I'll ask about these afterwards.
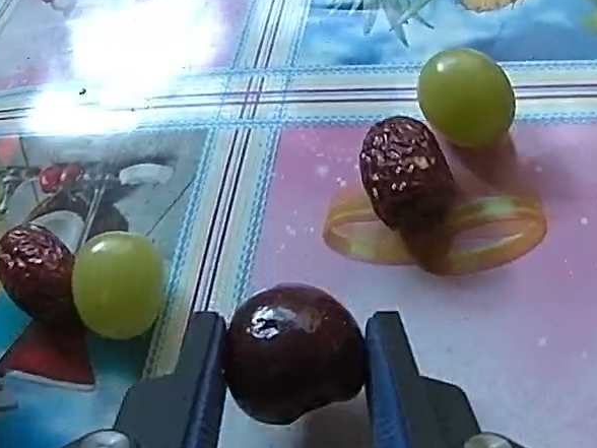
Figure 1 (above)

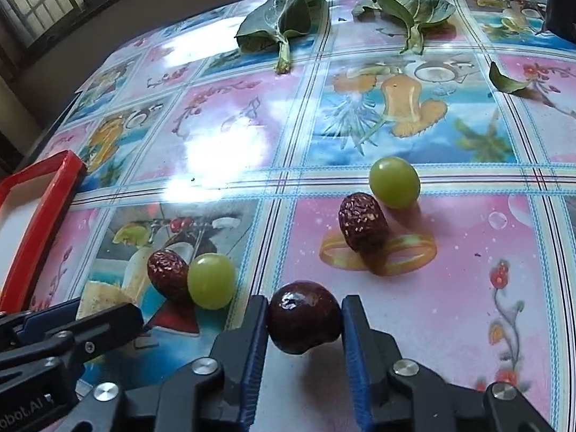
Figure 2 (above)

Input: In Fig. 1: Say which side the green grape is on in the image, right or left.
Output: right
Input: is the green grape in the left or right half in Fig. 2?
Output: right
